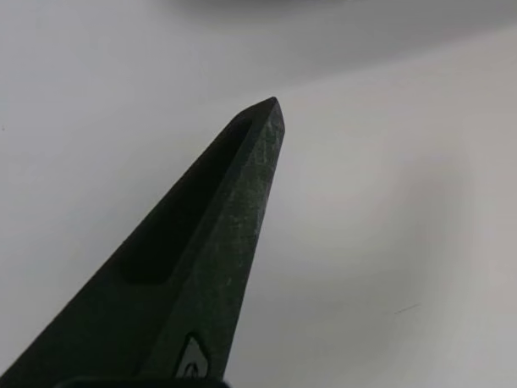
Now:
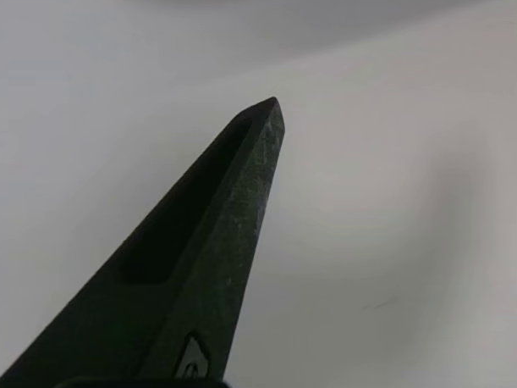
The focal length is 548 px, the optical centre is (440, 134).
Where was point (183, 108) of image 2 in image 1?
[217, 122]
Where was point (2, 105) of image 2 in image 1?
[45, 115]
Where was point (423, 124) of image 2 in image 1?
[443, 142]
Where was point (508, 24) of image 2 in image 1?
out of view
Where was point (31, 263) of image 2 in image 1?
[71, 264]
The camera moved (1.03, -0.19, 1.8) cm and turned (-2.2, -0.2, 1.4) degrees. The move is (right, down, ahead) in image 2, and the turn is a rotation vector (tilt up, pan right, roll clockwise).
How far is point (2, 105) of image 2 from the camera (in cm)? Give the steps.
Match in image 1: (45, 115)
Lens distortion: too large to triangulate
Estimated depth: about 27.6 cm
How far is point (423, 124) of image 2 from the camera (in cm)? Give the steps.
Match in image 1: (443, 142)
Lens distortion: small
With the camera's turn undone = (443, 142) rotated by (2.2, 0.2, -1.4) degrees = (445, 121)
Shift in x = 445 - 423 = 22 px
Pixels from centre = 445 - 440 = 5 px
Depth = (focal length * move right - pixels from centre * move ahead) / shift = (548 * 1.03 - 5 * 1.8) / 22 = (564.44 - 9) / 22 = 555.44 / 22 = 25.2 cm
